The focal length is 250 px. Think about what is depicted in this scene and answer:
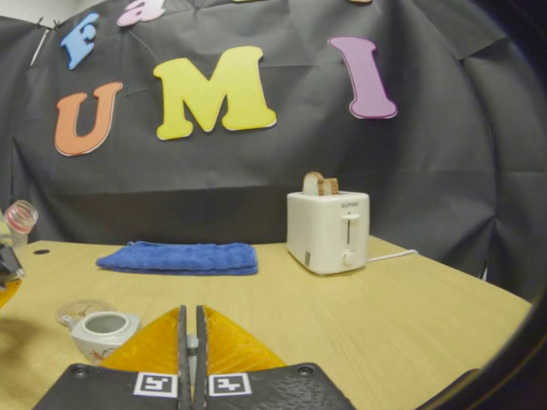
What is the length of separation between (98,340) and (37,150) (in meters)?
1.01

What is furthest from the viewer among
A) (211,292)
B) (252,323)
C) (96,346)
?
(211,292)

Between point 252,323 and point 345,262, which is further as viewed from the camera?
point 345,262

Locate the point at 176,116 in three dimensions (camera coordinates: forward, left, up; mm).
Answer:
(651, 275, 303)

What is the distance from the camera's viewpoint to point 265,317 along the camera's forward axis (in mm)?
312

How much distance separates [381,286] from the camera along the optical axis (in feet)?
1.27

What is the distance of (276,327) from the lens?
0.29m

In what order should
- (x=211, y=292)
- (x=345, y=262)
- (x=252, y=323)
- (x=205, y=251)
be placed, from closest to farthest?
(x=252, y=323) → (x=211, y=292) → (x=345, y=262) → (x=205, y=251)

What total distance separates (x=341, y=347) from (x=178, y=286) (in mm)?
314

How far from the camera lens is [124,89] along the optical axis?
25.64 inches

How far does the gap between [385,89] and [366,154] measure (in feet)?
0.77

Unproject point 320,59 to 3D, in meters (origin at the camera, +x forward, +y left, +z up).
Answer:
(0.620, -0.182, 0.484)

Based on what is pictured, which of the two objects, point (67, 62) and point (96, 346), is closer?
point (96, 346)

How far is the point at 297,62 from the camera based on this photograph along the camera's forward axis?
0.63 m

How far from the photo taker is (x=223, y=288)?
0.41 metres

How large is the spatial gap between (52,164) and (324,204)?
949 mm

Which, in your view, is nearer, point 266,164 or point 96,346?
point 96,346

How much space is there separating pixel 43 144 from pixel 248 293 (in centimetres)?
100.2

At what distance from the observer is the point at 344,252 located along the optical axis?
0.45 metres

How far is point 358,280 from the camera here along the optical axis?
1.395 ft

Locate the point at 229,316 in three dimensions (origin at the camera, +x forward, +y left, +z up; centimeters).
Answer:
(31.3, 5.1, -17.8)

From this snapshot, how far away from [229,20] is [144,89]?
1.407ft

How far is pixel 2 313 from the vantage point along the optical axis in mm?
159
